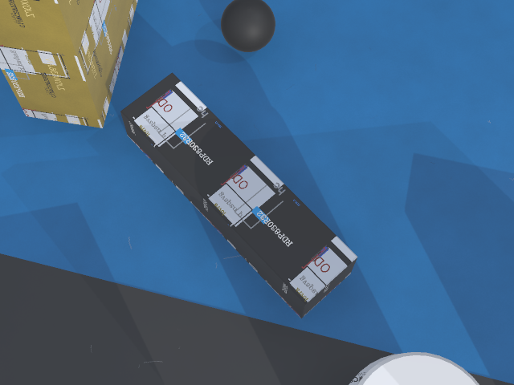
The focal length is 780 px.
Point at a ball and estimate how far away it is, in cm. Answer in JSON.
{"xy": [247, 25], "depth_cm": 54.7}
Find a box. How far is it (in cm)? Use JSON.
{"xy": [238, 194], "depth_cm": 49.5}
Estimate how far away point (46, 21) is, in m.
0.44
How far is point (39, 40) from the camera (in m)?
0.46
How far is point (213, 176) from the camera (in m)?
0.50
